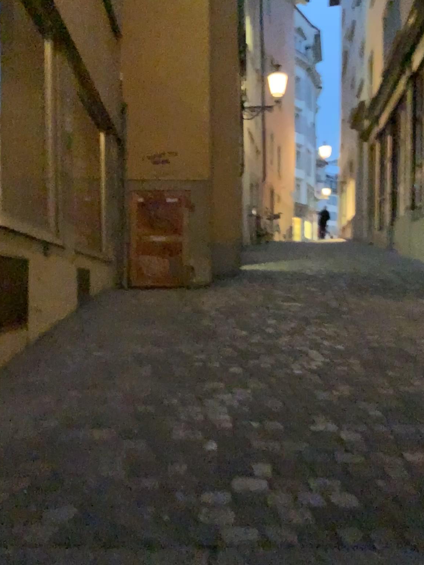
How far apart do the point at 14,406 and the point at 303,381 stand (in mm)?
1407

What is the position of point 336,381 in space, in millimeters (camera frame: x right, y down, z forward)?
(645, 514, 3027)

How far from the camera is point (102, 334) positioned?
4216mm

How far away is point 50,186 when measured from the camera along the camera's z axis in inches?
188

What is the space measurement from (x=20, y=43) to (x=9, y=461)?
3.27m

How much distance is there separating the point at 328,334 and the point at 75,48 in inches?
116

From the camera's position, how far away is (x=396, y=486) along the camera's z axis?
180cm

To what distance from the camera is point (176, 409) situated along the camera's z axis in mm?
2594

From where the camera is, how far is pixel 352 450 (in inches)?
82.6

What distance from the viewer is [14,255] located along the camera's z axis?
3.21 metres

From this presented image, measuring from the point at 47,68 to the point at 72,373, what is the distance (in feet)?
8.91

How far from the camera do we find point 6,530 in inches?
61.3

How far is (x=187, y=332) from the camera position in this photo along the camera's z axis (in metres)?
4.42

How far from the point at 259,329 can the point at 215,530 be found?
3.03 meters

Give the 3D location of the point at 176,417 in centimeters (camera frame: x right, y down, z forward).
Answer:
(-15, 57, 248)

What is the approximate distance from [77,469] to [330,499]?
2.71ft

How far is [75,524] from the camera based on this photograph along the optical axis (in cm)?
158

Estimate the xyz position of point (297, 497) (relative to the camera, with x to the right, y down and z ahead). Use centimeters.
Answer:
(26, 64, 173)
